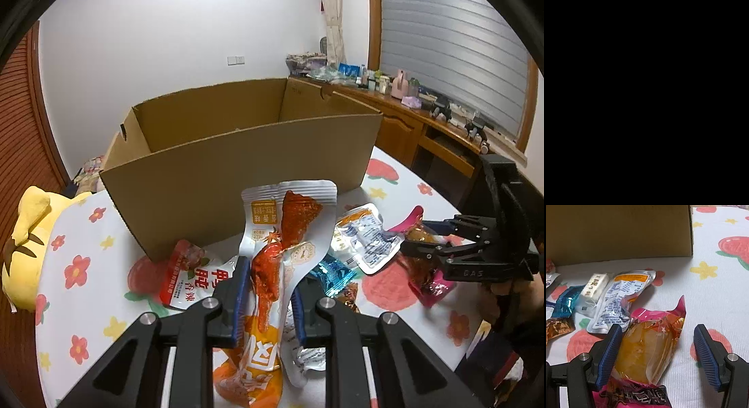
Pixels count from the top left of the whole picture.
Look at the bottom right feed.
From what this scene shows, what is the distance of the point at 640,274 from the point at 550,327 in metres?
0.125

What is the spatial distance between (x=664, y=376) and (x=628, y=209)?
0.553 ft

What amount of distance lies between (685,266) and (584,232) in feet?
0.475

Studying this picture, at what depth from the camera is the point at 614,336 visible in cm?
10.3

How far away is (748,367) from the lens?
2.48 inches

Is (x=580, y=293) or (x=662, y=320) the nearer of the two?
(x=662, y=320)

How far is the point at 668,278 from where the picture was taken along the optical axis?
171 mm

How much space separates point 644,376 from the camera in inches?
3.67

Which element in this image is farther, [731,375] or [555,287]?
[555,287]

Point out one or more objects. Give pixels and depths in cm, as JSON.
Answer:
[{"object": "bedsheet", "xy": [736, 297], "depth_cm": 13.3}, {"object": "pink packet", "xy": [647, 354], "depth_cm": 9.7}]

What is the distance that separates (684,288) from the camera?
6.15 inches

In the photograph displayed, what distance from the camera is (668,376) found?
0.359ft

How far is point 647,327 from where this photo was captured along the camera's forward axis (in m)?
0.107

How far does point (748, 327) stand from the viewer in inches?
4.41

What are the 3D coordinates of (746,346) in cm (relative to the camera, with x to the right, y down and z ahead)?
(8.0, 3.5, 10.4)

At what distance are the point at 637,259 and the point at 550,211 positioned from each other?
0.152 meters

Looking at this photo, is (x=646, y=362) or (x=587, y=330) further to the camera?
(x=587, y=330)

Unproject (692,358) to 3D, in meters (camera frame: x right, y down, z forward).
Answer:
(0.034, 0.042, 0.113)
